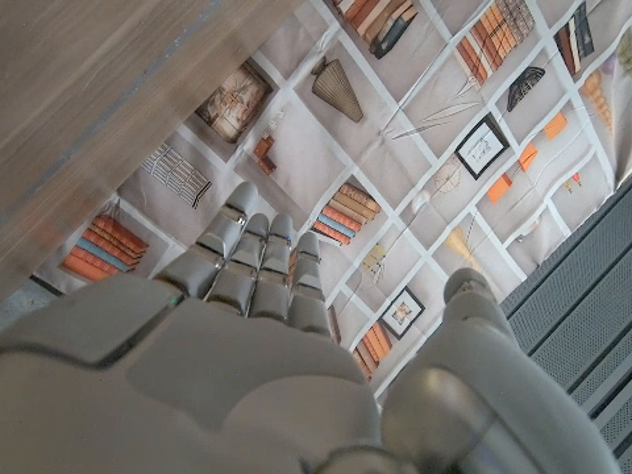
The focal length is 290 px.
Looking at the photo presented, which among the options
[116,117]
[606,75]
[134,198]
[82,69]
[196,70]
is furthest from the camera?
[606,75]

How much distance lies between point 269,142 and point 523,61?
599 mm

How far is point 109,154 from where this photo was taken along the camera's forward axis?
379 mm

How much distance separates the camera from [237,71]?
0.551 m

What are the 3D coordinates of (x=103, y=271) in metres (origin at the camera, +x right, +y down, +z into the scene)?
(-0.423, 0.065, 0.567)

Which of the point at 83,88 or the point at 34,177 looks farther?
the point at 34,177

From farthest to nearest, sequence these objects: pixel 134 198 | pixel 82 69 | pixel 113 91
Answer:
1. pixel 134 198
2. pixel 113 91
3. pixel 82 69

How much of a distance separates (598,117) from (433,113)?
456 millimetres

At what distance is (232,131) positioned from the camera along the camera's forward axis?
57.2 centimetres

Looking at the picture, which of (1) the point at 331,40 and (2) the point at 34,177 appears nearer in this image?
(2) the point at 34,177

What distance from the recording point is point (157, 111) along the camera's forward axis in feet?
1.287

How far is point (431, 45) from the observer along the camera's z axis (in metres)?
0.633

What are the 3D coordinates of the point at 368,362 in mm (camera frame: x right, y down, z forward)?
(139, 313, 778)

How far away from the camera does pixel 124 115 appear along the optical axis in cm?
32.4

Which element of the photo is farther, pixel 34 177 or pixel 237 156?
pixel 237 156

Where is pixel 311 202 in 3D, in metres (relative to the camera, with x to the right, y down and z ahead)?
(-0.011, -0.070, 0.644)

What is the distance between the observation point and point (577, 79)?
2.380 ft

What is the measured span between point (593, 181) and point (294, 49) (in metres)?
0.833

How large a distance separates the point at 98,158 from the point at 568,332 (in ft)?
5.726

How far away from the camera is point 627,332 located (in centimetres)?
123.3

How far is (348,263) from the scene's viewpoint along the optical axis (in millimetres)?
699

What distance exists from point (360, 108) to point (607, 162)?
70.1cm
